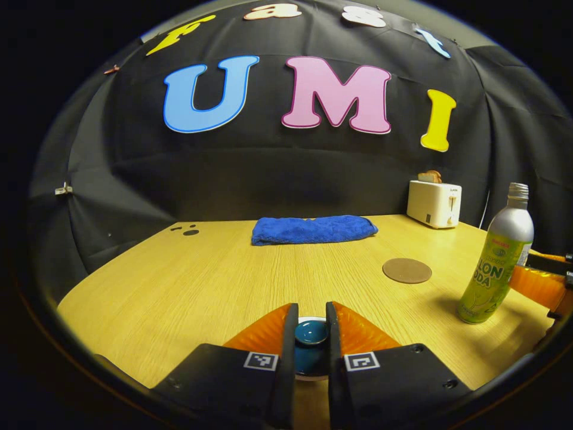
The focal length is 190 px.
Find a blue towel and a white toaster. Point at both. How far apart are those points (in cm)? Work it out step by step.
Blue towel: pixel (330, 229), depth ≈ 53.5 cm
White toaster: pixel (434, 205), depth ≈ 54.3 cm
Offset in the image plane ≈ 36.9 cm
Depth offset = 54.3 - 53.5 = 0.8 cm
Total distance = √(offset in the image plane² + depth offset²) = √(36.9² + 0.8²) = 36.9 cm
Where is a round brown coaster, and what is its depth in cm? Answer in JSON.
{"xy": [407, 270], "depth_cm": 32.0}
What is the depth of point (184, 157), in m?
0.499
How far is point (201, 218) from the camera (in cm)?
61.9
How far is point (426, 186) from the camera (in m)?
0.575
